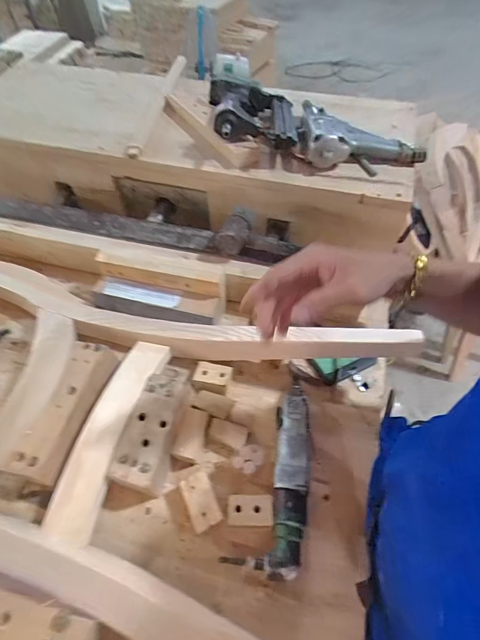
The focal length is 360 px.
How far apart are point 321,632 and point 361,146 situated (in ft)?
2.32

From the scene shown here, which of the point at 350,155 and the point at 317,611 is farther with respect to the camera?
the point at 350,155

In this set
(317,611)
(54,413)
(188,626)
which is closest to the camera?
(188,626)

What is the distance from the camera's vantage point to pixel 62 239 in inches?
26.90

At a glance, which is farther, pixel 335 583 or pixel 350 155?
pixel 350 155

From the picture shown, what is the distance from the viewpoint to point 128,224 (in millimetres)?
677

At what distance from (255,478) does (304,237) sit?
1.483ft

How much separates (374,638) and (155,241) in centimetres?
62.4

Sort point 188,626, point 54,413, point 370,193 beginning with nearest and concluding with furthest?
point 188,626, point 54,413, point 370,193

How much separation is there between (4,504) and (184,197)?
1.955ft

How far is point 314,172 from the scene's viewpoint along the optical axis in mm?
647

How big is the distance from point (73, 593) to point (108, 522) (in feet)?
0.29

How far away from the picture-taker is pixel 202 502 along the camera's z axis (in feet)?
1.51

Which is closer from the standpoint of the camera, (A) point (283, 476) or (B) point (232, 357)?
(A) point (283, 476)

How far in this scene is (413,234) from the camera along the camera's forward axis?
1.25 metres

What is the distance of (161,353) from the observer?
0.58m

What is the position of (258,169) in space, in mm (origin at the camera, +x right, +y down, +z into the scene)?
(34, -273, 655)

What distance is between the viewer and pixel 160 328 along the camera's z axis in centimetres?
59.9

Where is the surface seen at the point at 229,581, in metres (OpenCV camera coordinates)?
(-0.013, 0.320, 0.442)

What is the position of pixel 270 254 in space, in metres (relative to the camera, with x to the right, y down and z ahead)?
(0.052, -0.111, 0.611)

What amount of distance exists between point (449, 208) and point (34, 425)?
134.2cm

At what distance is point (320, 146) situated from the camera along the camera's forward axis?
0.61m

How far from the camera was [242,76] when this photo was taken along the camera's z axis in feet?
5.44
